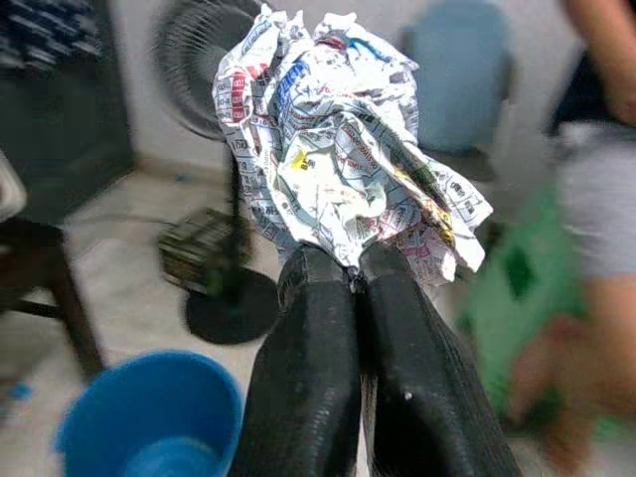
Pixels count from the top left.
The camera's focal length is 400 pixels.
### distance camera the spot at pixel x=208, y=38
(Unit: cm) Tell me briefly.
The depth is 69 cm.

### With the spot at pixel x=365, y=55 as zero, what's the depth of the spot at pixel x=512, y=292 in cm? Tell me briefly.
About 79 cm further away.

### Say how far the spot at pixel x=266, y=30 is from the spot at pixel x=512, y=292. (Unit: cm) Tell me briefly.
About 94 cm apart.

